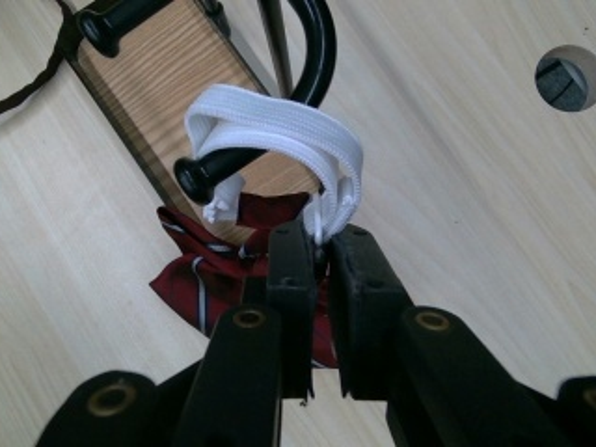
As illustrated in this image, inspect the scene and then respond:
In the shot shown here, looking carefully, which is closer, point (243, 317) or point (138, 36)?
point (243, 317)

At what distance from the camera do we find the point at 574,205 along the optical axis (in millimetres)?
297

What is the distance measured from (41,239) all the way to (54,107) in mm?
99

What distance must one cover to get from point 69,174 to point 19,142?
46 millimetres

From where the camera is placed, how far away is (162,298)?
26.4 centimetres

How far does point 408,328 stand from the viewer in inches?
2.75

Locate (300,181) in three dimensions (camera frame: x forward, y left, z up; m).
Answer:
(0.284, -0.002, 0.029)

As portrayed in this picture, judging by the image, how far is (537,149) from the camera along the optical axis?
0.298 meters

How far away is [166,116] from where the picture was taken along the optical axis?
0.284 m

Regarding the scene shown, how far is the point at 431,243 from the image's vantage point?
293 mm

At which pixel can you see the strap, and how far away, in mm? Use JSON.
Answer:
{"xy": [284, 131], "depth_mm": 81}

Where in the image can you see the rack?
(308, 56)

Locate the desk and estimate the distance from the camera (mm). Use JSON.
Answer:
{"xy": [535, 231], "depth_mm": 295}

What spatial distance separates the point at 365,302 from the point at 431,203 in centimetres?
23.5

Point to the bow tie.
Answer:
(203,267)

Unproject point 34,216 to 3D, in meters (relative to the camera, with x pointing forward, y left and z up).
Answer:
(0.286, 0.194, 0.005)

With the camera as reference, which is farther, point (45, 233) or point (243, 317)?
point (45, 233)

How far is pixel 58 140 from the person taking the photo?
0.289 metres

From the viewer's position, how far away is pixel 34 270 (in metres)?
0.284

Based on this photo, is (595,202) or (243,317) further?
(595,202)

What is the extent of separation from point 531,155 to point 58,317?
360mm
